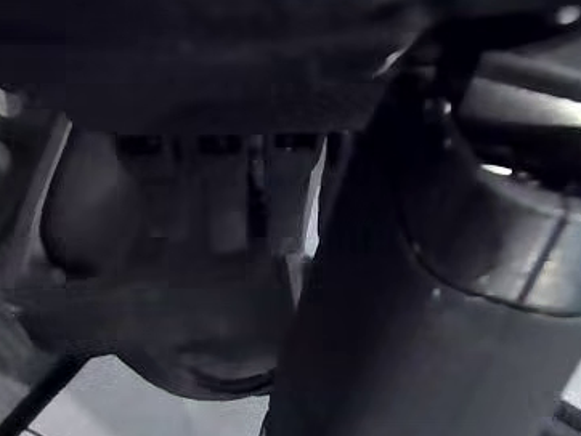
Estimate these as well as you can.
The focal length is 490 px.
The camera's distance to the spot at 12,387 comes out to 36 inches.
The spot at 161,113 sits 3 inches from the camera.
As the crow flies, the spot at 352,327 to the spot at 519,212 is 1 inch.
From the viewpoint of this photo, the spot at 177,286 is 12 inches away.
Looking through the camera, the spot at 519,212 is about 2 inches away.
